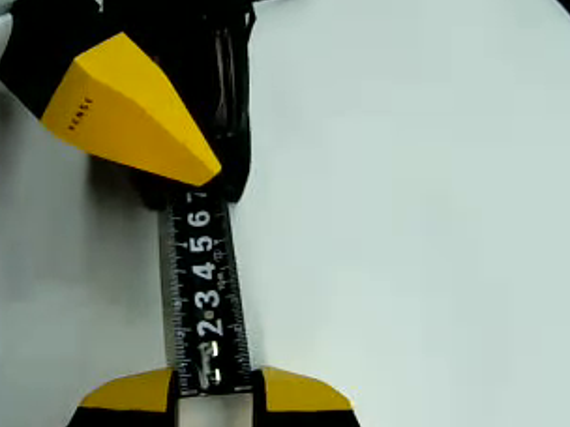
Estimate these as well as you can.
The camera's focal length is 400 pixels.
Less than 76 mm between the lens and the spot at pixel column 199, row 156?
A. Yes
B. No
B
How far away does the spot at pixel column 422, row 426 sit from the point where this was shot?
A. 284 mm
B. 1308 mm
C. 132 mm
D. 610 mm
C
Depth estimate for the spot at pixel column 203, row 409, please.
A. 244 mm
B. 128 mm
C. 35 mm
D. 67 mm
B
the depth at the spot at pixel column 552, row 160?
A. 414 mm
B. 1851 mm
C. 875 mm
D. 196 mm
D
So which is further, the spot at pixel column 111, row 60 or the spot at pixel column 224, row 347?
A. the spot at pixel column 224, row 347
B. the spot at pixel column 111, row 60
A
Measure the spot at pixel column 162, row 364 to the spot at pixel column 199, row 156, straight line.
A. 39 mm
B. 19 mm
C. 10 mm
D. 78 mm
D
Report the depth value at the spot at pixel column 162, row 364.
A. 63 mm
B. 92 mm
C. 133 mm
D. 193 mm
C
